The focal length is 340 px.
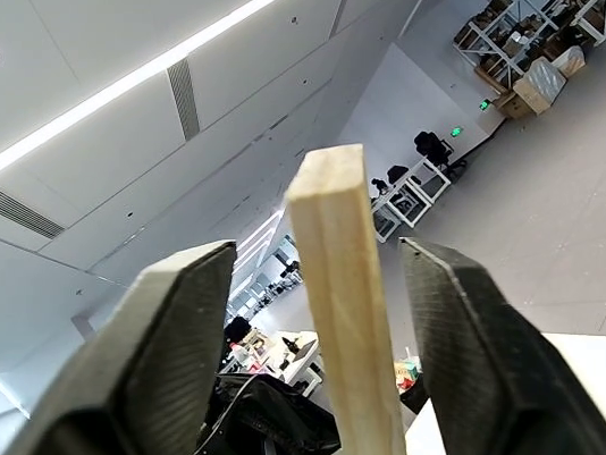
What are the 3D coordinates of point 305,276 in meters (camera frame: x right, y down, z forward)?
(0.001, 0.012, 0.085)

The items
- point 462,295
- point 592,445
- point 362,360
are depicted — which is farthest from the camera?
point 362,360

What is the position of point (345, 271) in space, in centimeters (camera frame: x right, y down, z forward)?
(1.0, 1.1, 8.3)

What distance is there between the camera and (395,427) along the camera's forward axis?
10.4cm

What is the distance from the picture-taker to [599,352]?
0.490 metres

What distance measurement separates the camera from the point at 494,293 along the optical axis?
2.58 inches

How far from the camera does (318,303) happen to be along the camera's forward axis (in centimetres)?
8.6

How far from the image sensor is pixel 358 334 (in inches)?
3.42

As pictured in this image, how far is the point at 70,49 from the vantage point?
1.657 metres

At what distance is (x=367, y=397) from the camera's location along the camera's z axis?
0.093 metres

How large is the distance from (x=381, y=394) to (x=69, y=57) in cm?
212.9

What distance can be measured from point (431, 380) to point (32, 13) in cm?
198.8

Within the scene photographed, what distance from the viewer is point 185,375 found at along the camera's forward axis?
7.0cm

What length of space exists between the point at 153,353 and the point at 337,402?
0.058 meters

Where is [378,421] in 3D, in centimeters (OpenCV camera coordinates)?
(2.2, 5.8, 10.2)

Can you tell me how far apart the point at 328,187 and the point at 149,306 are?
0.045 metres

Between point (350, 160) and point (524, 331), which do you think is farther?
point (350, 160)

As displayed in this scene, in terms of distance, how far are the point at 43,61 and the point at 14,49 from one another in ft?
0.437

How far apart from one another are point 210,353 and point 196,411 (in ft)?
0.042

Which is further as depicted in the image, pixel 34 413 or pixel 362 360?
pixel 362 360

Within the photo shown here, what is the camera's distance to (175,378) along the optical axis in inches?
2.59

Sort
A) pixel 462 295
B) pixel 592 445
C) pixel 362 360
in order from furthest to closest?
pixel 362 360 → pixel 462 295 → pixel 592 445
